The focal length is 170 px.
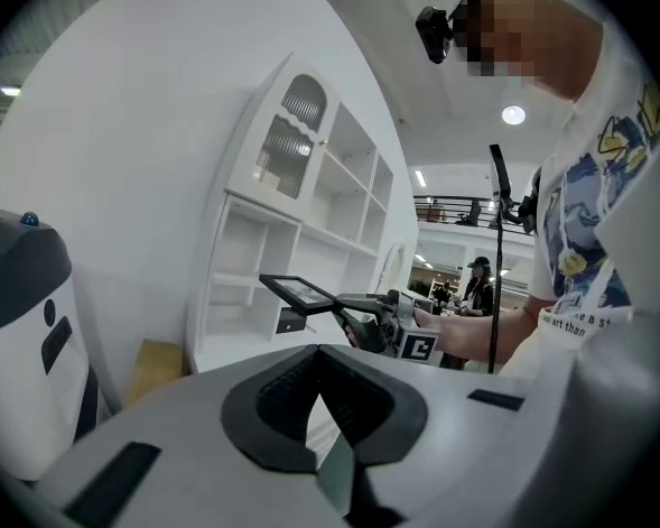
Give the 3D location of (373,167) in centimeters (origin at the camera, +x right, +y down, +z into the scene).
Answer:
(26.2, -56.4, 90.2)

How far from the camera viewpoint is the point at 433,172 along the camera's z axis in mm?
4435

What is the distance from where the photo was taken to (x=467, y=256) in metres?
3.598

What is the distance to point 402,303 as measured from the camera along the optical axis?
0.876ft

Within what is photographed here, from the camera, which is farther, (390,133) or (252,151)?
(390,133)

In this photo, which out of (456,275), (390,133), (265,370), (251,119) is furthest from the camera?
(456,275)

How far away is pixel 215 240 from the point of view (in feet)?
1.338

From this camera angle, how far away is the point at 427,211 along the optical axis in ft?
15.288

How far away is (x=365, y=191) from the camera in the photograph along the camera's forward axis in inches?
34.79

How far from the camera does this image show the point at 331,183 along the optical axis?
88.1 cm

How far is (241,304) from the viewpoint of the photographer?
0.707 meters

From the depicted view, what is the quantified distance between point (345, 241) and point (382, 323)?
0.563m

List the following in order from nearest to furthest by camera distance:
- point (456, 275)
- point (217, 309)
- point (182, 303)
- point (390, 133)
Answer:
point (182, 303)
point (217, 309)
point (390, 133)
point (456, 275)

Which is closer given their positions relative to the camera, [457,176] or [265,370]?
[265,370]

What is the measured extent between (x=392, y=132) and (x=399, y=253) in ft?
4.700

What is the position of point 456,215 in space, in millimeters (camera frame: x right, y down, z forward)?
(3603, -1349, 4130)

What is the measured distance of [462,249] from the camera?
3951mm

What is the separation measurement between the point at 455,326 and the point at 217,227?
0.582m

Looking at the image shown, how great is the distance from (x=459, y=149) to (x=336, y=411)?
577.9 centimetres

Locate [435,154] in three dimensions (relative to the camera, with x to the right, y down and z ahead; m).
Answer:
(3.032, -3.094, 3.912)

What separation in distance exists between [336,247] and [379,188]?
533 millimetres

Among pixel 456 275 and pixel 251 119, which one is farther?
pixel 456 275

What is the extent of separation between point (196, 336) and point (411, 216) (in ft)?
8.798
